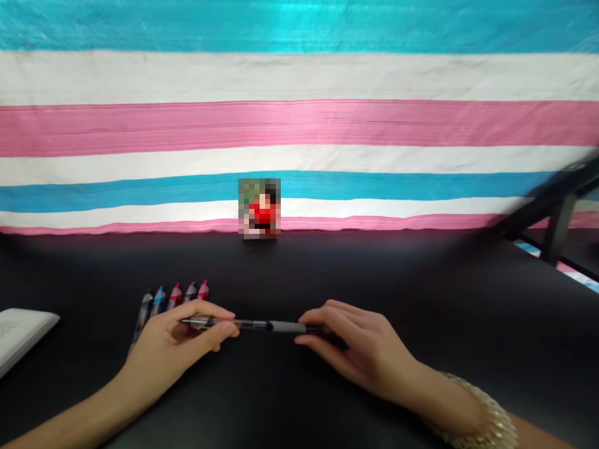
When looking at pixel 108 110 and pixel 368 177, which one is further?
pixel 368 177

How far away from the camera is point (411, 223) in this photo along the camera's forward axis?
509 mm

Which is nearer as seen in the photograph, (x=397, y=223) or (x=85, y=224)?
(x=85, y=224)

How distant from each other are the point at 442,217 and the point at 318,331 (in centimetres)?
45.9

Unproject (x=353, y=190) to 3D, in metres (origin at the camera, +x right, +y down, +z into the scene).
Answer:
(0.099, -0.088, 0.396)

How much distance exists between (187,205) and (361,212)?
36.2 centimetres

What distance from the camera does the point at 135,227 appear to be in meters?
0.352

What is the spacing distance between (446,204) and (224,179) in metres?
0.465

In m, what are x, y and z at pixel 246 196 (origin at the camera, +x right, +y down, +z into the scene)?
(-0.096, -0.067, 0.334)

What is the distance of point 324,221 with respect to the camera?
452 mm

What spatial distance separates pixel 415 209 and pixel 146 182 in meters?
0.535

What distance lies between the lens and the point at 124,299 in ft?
1.144

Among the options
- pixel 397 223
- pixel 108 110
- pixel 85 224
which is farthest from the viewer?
pixel 397 223

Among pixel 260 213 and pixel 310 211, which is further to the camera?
pixel 310 211

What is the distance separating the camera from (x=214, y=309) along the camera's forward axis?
198mm

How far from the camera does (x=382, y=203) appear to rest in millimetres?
436

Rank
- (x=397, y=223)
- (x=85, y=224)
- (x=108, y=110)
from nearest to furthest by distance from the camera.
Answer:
(x=108, y=110) < (x=85, y=224) < (x=397, y=223)

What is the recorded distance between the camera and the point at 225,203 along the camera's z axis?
361mm

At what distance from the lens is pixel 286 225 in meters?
0.438

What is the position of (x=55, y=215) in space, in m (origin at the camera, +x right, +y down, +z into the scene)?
(-0.450, -0.021, 0.273)

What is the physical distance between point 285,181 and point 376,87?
0.201 m

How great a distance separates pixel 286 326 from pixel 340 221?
31.2 cm

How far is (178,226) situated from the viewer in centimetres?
37.8
